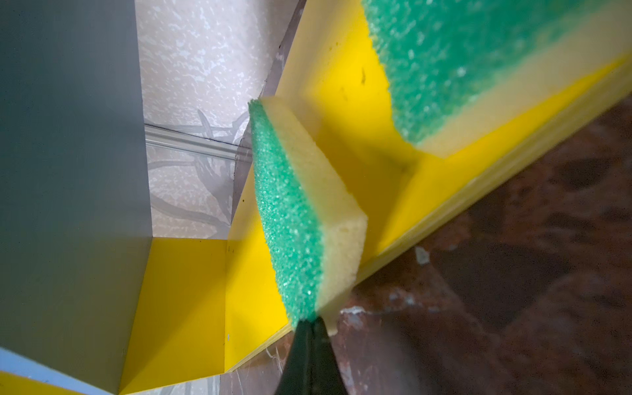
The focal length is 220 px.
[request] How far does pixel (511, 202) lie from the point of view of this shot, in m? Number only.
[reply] 0.062
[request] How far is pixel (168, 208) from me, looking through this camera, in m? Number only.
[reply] 0.491
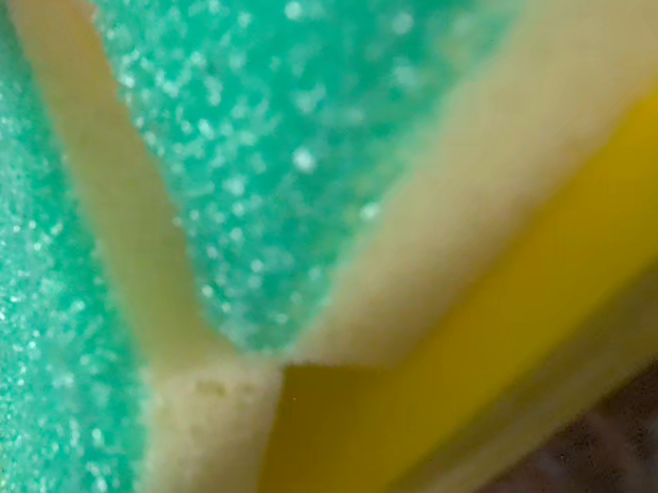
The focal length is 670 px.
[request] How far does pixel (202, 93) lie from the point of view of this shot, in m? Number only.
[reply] 0.062
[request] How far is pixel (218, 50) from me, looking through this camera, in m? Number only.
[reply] 0.061
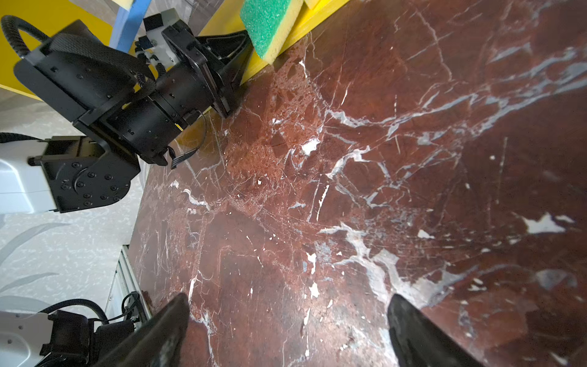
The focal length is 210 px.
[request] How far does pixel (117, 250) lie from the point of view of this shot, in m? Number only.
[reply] 0.622
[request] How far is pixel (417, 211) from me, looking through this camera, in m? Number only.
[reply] 0.137
